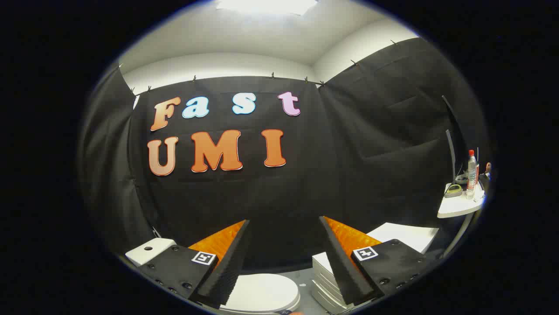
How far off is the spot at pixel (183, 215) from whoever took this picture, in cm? 88.0 cm
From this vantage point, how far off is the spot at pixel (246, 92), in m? 1.310 m
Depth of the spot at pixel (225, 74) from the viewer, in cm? 143.4 cm
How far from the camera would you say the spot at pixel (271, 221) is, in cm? 106.2 cm
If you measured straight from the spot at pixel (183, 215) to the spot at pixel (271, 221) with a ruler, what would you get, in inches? 29.3 in
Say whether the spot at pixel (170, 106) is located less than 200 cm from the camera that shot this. yep
